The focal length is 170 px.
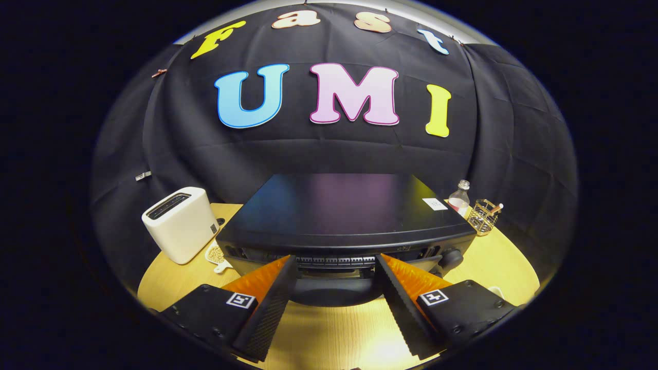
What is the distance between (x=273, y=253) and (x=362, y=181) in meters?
0.22

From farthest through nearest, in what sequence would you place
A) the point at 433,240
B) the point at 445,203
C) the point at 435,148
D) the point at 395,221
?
1. the point at 435,148
2. the point at 445,203
3. the point at 395,221
4. the point at 433,240

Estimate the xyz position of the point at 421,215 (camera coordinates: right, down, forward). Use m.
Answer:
(0.117, 0.036, 0.201)

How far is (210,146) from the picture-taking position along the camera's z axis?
0.57 metres

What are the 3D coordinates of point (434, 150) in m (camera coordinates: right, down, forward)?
(0.489, -0.228, 0.693)

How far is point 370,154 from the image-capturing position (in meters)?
0.68

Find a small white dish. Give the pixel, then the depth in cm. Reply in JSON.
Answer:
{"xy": [217, 256], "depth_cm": 31.1}

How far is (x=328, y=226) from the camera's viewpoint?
18.7 cm

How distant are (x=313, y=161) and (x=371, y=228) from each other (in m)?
0.55

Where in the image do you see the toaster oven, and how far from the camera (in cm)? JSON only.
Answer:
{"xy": [342, 221], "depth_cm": 19.6}

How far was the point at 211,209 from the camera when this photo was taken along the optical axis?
1.265 ft

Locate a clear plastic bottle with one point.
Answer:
(459, 199)

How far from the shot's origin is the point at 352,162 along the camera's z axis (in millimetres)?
693

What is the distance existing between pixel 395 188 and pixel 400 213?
85 mm

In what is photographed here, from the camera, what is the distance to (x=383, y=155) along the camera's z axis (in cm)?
68.8

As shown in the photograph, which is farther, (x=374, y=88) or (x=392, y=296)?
(x=374, y=88)

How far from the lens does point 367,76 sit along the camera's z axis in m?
0.52

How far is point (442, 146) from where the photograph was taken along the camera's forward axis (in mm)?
684

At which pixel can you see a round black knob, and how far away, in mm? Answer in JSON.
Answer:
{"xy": [451, 257], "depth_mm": 161}

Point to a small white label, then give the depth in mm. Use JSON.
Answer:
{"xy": [435, 204], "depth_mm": 226}

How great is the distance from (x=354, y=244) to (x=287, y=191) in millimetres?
162

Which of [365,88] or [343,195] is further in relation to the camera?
[365,88]

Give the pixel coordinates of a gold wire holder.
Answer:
(483,217)
